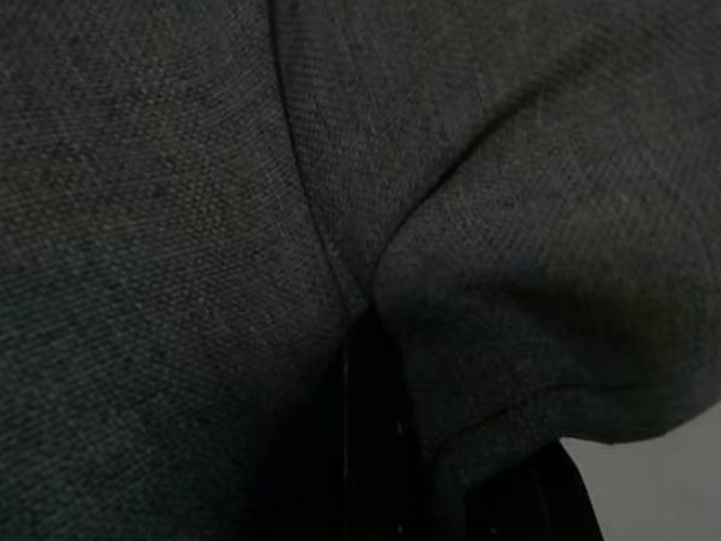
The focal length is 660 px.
What distance is the point at (369, 251) from the camera at?
[A] 15.2 centimetres
[B] 26.5 centimetres
[C] 5.0 centimetres
[D] 8.8 centimetres
D
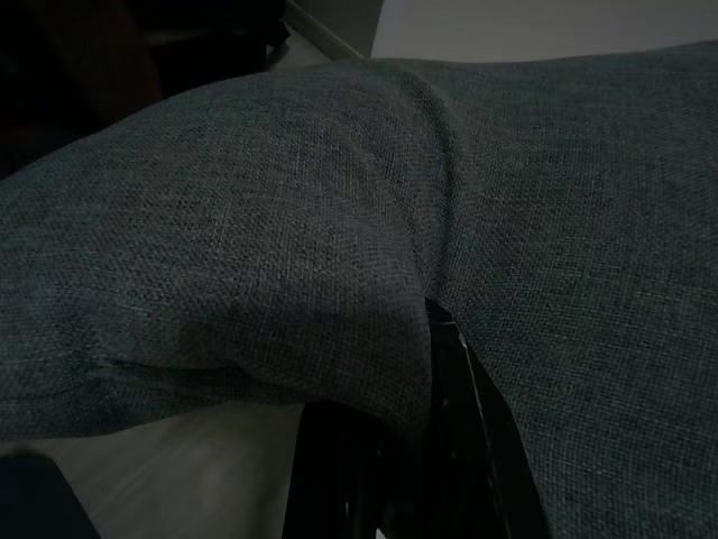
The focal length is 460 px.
What distance is the point at (210, 302) from the camera at?
[A] 6.2 centimetres
[B] 3.3 centimetres
A
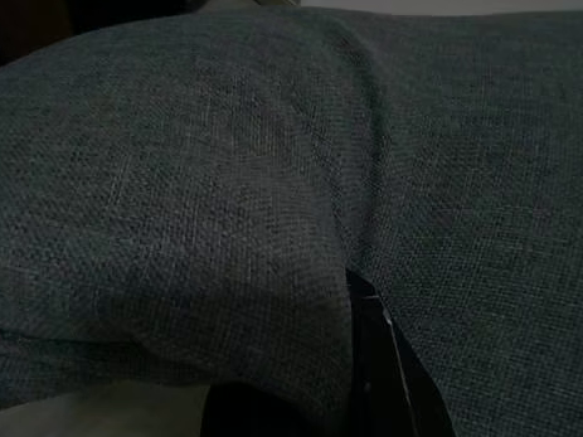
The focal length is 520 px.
What distance is the point at (380, 338) from the camera at?
[A] 7.3 centimetres
[B] 1.6 centimetres
[C] 4.5 centimetres
[D] 2.7 centimetres
A
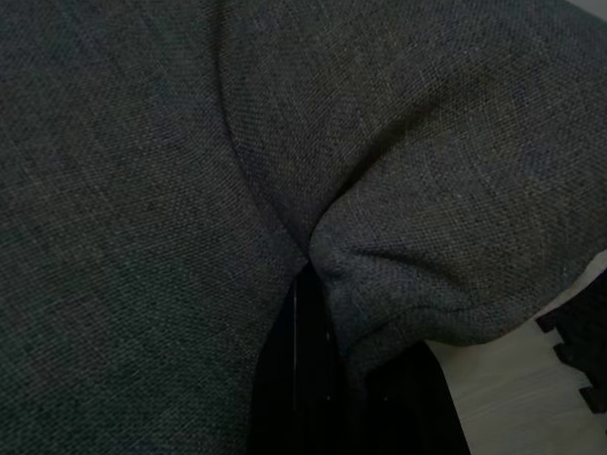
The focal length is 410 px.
What distance is the point at (70, 25) from the camera at?
[A] 2.0 centimetres
[B] 4.1 centimetres
[C] 0.9 centimetres
[D] 8.5 centimetres
D
